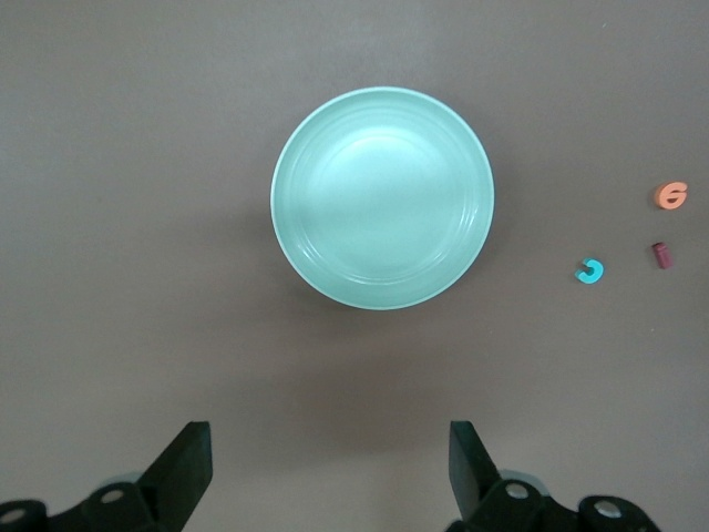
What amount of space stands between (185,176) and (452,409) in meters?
0.37

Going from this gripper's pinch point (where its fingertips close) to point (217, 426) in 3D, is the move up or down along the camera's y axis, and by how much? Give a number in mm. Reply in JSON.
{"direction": "down", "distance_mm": 112}

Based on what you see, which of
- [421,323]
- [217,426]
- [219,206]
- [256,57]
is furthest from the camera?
[217,426]

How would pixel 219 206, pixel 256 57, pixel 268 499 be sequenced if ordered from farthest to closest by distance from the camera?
pixel 268 499, pixel 219 206, pixel 256 57

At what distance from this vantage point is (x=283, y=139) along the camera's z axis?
1.265 feet

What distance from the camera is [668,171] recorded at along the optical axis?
402 millimetres

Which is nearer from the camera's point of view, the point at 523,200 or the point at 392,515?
the point at 523,200

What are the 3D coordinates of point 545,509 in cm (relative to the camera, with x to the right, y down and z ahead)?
(4.5, 5.7, 10.1)

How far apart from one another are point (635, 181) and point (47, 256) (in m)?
0.57

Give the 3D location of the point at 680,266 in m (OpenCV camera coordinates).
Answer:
(0.328, -0.005, 0.433)

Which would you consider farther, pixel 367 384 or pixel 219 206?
pixel 367 384

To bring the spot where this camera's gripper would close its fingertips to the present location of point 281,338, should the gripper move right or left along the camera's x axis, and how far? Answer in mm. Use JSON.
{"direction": "left", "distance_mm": 69}

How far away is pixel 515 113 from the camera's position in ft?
1.26

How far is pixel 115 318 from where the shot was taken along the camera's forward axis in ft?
1.43

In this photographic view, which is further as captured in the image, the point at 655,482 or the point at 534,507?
the point at 655,482

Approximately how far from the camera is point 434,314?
0.44 meters

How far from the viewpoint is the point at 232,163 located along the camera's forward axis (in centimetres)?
39.1

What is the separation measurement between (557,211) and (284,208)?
0.26m

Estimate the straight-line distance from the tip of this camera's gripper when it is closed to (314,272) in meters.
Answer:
0.25

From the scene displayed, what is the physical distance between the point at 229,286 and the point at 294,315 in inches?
2.76

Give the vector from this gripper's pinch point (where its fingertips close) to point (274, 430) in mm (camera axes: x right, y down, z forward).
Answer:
(-84, 118, 319)

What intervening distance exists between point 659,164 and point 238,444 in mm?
523

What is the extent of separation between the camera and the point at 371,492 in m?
0.52

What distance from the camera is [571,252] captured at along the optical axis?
42.5cm

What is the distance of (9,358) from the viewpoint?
0.45 metres

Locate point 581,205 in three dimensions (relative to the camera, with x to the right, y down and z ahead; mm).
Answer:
(215, -63, 410)

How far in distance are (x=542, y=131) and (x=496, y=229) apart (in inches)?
3.83
